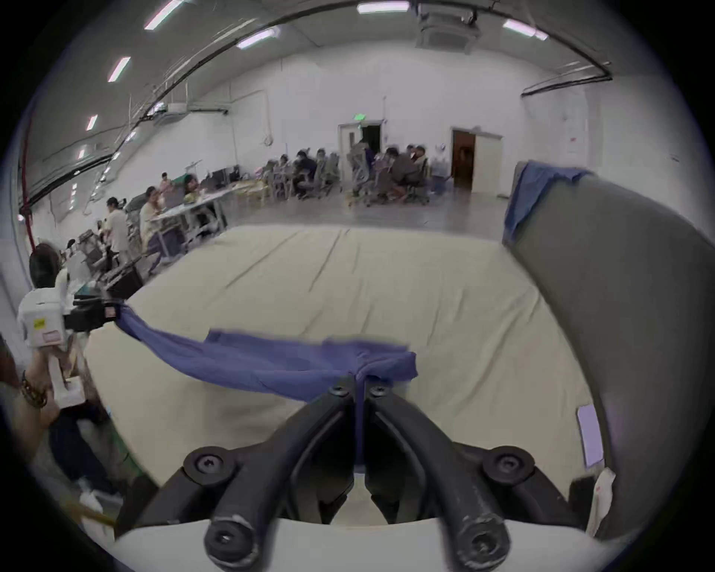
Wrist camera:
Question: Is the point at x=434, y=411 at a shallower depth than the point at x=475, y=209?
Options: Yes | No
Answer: Yes

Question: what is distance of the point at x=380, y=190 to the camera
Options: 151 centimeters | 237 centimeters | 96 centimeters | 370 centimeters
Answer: 370 centimeters

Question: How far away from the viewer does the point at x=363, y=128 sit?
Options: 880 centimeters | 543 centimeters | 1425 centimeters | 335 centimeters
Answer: 543 centimeters

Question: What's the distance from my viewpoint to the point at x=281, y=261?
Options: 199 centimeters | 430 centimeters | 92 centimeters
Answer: 92 centimeters

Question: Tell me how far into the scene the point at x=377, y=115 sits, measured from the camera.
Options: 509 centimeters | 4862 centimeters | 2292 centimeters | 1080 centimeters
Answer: 509 centimeters

